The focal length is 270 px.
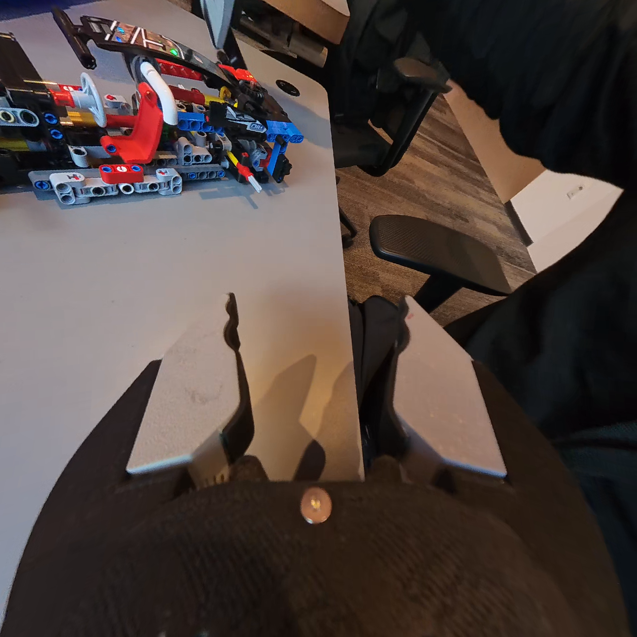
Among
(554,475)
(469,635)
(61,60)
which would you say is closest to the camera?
(469,635)

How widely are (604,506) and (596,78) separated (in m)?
0.327

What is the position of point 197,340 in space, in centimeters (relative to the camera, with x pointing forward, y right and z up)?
(9.6, -4.4, -0.8)

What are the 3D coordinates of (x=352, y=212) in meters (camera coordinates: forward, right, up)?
(1.517, 0.191, 0.600)

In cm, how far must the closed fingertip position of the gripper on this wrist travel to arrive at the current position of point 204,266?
8.7

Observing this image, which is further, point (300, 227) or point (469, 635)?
point (300, 227)

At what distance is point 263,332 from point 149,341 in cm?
6.5

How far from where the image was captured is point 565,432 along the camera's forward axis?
0.169 metres

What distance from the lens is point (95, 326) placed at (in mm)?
140

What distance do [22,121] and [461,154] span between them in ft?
12.128

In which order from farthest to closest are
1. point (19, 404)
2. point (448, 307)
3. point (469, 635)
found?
point (448, 307)
point (19, 404)
point (469, 635)

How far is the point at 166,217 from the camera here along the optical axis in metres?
0.190

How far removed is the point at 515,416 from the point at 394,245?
292 mm

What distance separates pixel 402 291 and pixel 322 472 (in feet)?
4.282

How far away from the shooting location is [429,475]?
0.064 metres

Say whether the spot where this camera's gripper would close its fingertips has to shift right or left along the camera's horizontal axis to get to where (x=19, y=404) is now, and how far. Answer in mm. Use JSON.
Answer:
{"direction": "left", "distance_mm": 128}

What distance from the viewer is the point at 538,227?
2.305 m

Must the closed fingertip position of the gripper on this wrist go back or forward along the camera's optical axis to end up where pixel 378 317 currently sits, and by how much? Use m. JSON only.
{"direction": "forward", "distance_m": 0.207}

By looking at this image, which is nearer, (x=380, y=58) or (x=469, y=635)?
(x=469, y=635)

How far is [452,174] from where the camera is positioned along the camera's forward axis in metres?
2.498

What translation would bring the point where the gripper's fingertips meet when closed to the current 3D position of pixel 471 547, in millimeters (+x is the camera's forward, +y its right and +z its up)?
(-108, 26, -53)

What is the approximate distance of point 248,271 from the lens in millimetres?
196

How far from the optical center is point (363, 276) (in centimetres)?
129.3

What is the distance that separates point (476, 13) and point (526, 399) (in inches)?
13.57

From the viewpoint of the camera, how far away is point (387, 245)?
0.331m

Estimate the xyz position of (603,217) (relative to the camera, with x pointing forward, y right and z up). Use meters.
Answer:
(1.907, 2.035, 0.723)

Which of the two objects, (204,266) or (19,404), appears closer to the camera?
(19,404)
